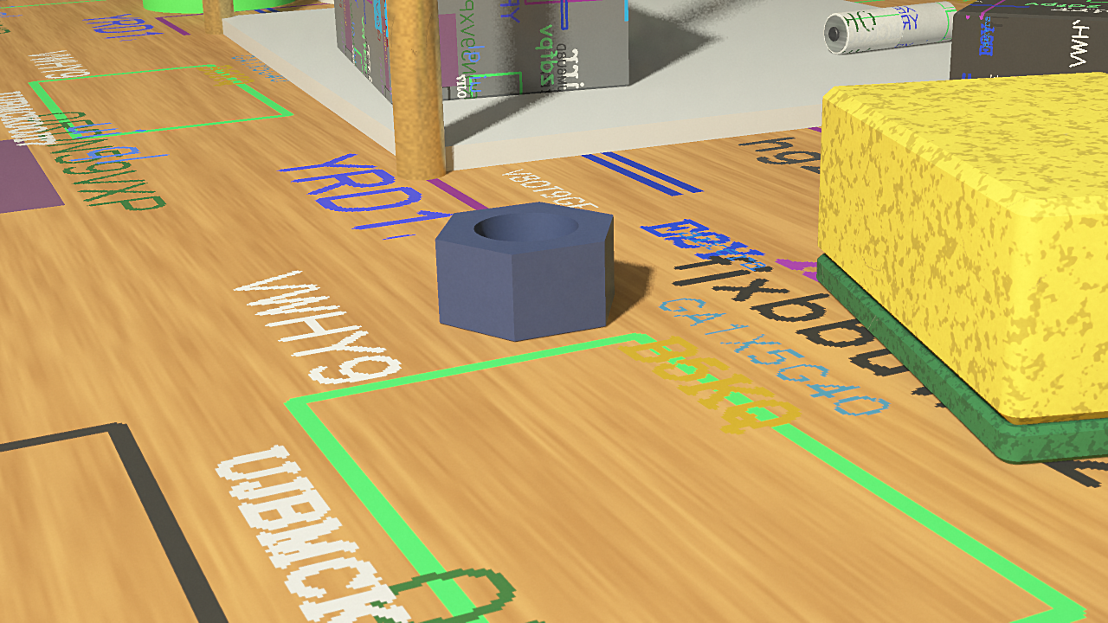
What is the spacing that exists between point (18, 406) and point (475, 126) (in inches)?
7.74

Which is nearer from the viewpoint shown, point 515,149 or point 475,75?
point 515,149

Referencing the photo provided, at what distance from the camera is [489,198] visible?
37.3cm

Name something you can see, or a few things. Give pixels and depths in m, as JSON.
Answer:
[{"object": "nut", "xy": [525, 272], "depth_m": 0.270}]

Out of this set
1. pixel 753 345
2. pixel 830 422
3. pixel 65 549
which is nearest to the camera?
pixel 65 549

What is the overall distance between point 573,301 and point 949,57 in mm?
281

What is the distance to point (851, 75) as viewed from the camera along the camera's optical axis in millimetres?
482

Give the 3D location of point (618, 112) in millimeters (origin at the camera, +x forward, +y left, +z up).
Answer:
(435, -19, 58)

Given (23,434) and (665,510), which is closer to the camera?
(665,510)

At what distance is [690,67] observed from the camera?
0.503 metres

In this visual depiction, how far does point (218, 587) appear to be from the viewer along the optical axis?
191mm

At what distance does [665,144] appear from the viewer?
424mm

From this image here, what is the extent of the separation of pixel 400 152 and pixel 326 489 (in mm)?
187

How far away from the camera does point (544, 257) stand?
0.889 ft

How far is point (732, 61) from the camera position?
0.512 meters

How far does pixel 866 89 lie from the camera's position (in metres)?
0.286

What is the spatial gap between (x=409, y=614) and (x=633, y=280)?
0.135 metres

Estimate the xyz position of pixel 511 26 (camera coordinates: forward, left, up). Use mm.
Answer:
(457, 13, 88)
